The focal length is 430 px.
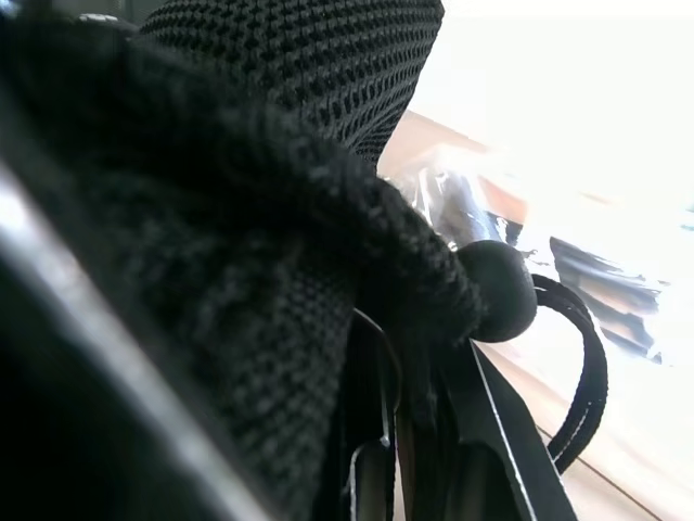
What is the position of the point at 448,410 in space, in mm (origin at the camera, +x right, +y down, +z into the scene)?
(16, 22, 62)

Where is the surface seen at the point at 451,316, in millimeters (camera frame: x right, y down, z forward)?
(17, 9, 68)

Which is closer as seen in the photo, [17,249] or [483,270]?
[17,249]

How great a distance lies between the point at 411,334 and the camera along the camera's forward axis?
6.8 centimetres

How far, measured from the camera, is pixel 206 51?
63 millimetres

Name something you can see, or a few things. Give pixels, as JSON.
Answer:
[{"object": "thin looped cord", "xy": [586, 380]}]

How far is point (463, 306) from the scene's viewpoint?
2.62 inches

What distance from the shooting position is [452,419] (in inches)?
2.41

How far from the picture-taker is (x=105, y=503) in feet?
0.143

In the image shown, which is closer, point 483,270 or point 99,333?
point 99,333

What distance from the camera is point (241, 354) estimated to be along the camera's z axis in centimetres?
5.1

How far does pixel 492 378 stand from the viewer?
0.222 feet

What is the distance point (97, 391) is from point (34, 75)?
55 mm

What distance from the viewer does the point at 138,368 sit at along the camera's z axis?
4.5 centimetres

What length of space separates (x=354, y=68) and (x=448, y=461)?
6.4cm
